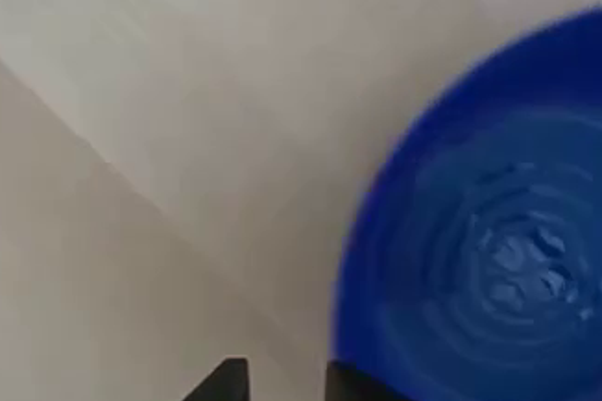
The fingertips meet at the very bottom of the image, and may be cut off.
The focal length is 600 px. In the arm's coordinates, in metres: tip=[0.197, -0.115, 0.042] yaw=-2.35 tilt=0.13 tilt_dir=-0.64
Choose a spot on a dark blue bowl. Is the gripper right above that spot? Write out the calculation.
Dark blue bowl: pixel (564, 250)
Spot straight below the gripper: (279, 311)
Offset right in the image ≈ 0.076 m
Offset up in the image ≈ 0.017 m
Image right, in the arm's axes = (cos(yaw), sin(yaw)) = (cos(-2.35), sin(-2.35)) = (-0.703, -0.711)
Image up, in the arm's axes = (-sin(yaw), cos(yaw)) = (0.711, -0.703)
Move = offset right * image right + offset up * image up = 0.076 * (-0.703, -0.711) + 0.017 * (0.711, -0.703) = (-0.041, -0.066) m
Goal = tip + move = (0.197, -0.115) + (-0.041, -0.066) = (0.156, -0.181) m
Length of the move = sqrt((-0.041)^2 + (-0.066)^2) = 0.078 m
Lined up (within 0.02 m)? 0.078 >= 0.02, so no
